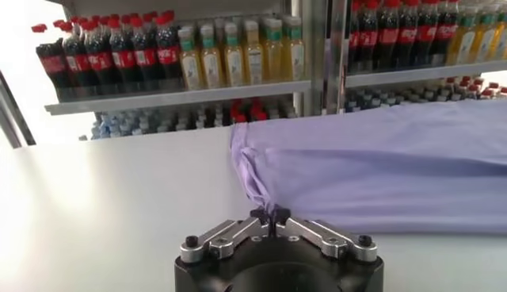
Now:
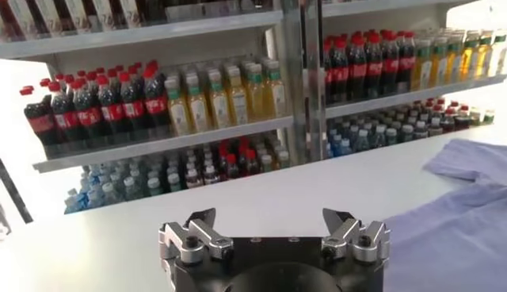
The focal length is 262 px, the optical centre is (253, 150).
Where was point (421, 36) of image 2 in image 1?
[467, 3]
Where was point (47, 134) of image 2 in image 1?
[58, 76]
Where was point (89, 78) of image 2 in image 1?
[103, 22]
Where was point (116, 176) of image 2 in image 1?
[126, 127]
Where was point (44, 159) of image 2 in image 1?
[56, 102]
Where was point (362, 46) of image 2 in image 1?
[396, 8]
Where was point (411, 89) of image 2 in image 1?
[446, 63]
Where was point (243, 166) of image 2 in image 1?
hidden
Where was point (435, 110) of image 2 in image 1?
[470, 91]
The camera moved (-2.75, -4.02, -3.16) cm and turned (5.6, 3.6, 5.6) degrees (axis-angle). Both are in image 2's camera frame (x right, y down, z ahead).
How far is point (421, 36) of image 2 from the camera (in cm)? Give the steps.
Same point in image 1: (467, 3)
Lens distortion: small
With the camera's turn undone = (467, 3) rotated by (-5.6, -3.6, -5.6) degrees = (419, 23)
Disparity in y = 23 - 36 = -13 px
Pixels from centre = 23 - 150 = -127 px
Depth = (focal length × move down - pixels from centre × move ahead) / disparity = (262 × (-4.02) - (-127) × (-3.16)) / (-13) = (-1053.24 - 401.32) / (-13) = -1454.56 / (-13) = 111.9 cm
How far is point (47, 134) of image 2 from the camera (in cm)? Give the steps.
Same point in image 1: (58, 76)
Lens distortion: small
With the camera's turn undone = (58, 76) rotated by (-5.6, -3.6, -5.6) degrees = (30, 121)
Disparity in x = 30 - 47 = -17 px
Pixels from centre = 30 - 253 = -223 px
Depth = (focal length × move right - pixels from centre × move ahead) / disparity = (262 × (-2.75) - (-223) × (-3.16)) / (-17) = (-720.5 - 704.68) / (-17) = -1425.18 / (-17) = 83.8 cm
